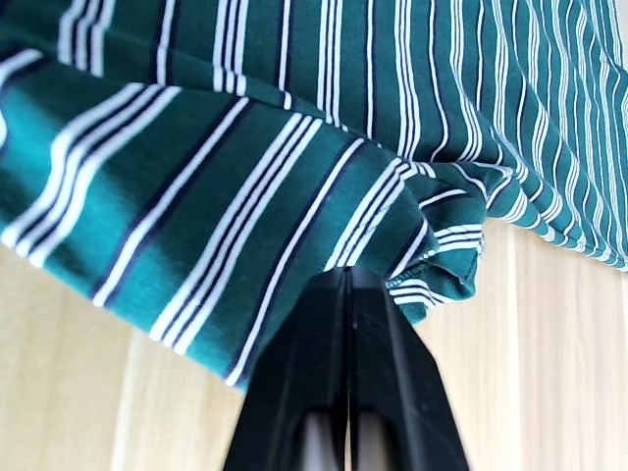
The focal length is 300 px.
| depth reading for the spot at (304,213) | 11.7 centimeters |
| the spot at (508,318) z-depth | 20.1 centimeters |
| farther object (the spot at (586,80) | the spot at (236,343)) | The spot at (586,80) |
| camera-to-spot at (252,281) distance | 11.0 centimeters |
| less depth (the spot at (446,26) vs the spot at (520,20)) | The spot at (446,26) |
| 3D distance between the spot at (520,20) and the spot at (304,213) | 24.8 centimeters |
| distance the spot at (252,281) to the spot at (508,318) | 18.0 centimeters |
| true distance the spot at (586,80) to the spot at (446,26) | 20.4 centimeters |
